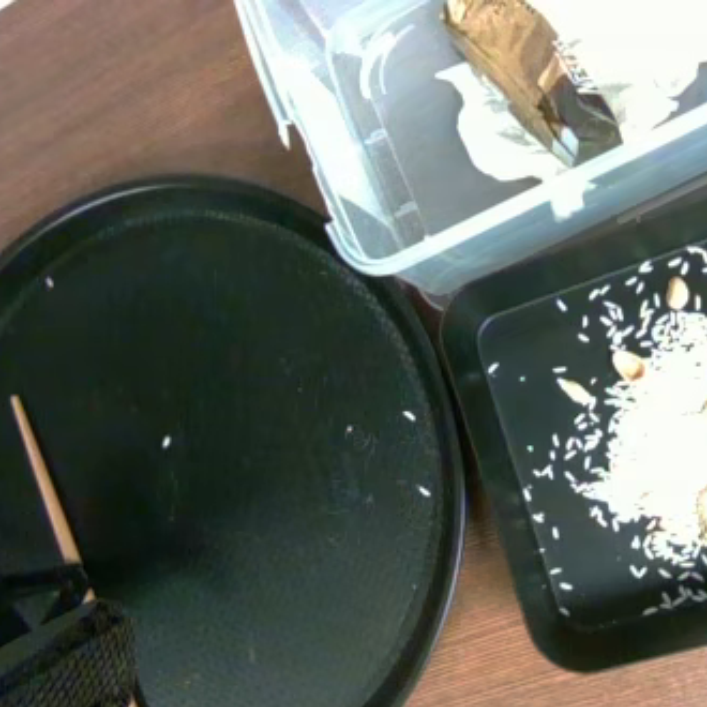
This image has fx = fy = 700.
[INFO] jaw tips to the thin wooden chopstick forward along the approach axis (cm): 26.8
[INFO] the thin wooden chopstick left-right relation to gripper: left
